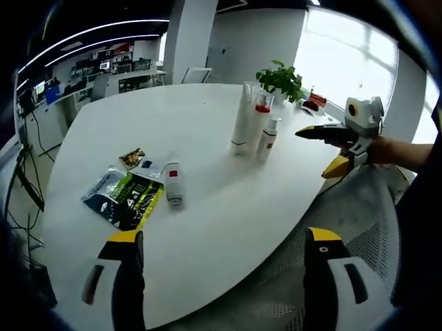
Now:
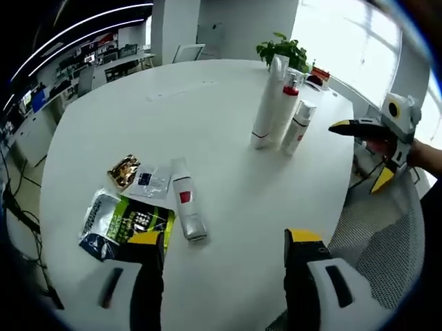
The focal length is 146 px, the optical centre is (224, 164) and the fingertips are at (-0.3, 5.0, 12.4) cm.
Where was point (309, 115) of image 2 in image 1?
[276, 126]
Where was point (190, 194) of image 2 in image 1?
[176, 172]
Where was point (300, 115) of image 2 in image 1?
[269, 127]
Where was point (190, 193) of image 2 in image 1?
[177, 172]
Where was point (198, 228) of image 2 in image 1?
[178, 193]
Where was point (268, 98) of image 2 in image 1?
[242, 114]
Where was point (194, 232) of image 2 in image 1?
[174, 195]
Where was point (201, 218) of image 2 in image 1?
[182, 189]
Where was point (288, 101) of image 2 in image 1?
[260, 117]
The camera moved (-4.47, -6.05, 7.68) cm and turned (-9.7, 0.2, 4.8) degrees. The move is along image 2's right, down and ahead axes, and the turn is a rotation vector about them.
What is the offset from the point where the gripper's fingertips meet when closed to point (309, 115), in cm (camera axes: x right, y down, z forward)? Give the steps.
In image 1: (276, 126)
Lens distortion: too large to triangulate
Estimated depth ≈ 21.8 cm
Right of the camera ≈ 15.2 cm
Down from the camera ≈ -8.8 cm
Offset = (right, down, depth) - fingertips = (15.2, -8.8, 21.8) - (-0.3, 5.0, 12.4) = (15.5, -13.8, 9.4) cm
Between the fingers? no
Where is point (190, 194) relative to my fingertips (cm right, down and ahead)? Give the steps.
In image 1: (176, 172)
Lens distortion: small
Corrected for the turn = (176, 172) rotated by (9.7, -0.2, -4.8) degrees = (175, 151)
Parallax in y = 151 - 194 = -43 px
Pixels from centre = 151 - 164 = -13 px
Depth = (focal length × move down - pixels from centre × move ahead) / parallax = (146 × (-6.05) - (-13) × 7.68) / (-43) = (-883.3 - (-99.84)) / (-43) = -783.46 / (-43) = 18.2 cm
Right of the camera ≈ -4.4 cm
Down from the camera ≈ 3.9 cm
Offset = (right, down, depth) - fingertips = (-4.4, 3.9, 18.2) - (-0.3, 5.0, 12.4) = (-4.1, -1.1, 5.8) cm
Between the fingers? no
